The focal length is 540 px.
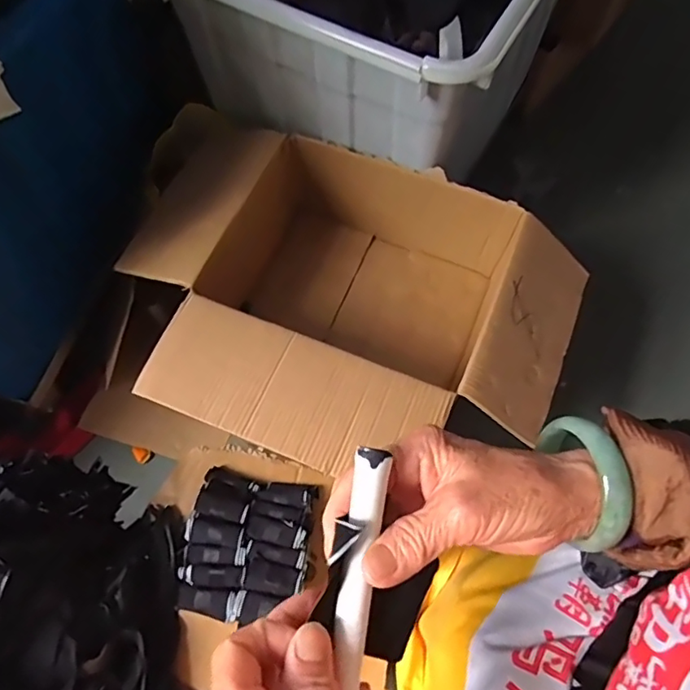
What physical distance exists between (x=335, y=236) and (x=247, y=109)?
0.307 m

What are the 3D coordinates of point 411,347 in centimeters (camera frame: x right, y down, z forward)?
(13.8, 0.4, 112.0)

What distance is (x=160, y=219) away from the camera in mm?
1029

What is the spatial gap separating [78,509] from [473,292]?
0.821 m

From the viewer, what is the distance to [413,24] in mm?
795

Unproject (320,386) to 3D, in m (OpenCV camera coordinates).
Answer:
(-0.036, 0.063, 0.809)

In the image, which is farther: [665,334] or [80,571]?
[665,334]

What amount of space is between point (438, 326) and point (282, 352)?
1.400ft

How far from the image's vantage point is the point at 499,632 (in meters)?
0.331

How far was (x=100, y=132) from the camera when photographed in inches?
38.79

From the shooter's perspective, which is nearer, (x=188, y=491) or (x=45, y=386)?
(x=188, y=491)

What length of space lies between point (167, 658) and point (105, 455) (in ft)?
2.434

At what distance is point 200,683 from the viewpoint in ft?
2.219

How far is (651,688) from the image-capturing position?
213 mm

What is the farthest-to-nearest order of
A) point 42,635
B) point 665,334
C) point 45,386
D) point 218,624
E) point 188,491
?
1. point 665,334
2. point 45,386
3. point 188,491
4. point 218,624
5. point 42,635

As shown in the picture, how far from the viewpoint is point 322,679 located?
230mm

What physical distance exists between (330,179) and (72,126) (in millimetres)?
470

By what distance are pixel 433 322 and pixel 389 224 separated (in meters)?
0.226

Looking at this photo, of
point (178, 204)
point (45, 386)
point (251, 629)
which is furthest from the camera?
point (45, 386)

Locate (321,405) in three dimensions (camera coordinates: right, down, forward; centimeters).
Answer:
(-3.5, 9.0, 80.0)

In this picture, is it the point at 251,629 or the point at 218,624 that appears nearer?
the point at 251,629

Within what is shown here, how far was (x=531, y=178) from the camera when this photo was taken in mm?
1544

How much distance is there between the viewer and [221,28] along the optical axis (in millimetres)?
938
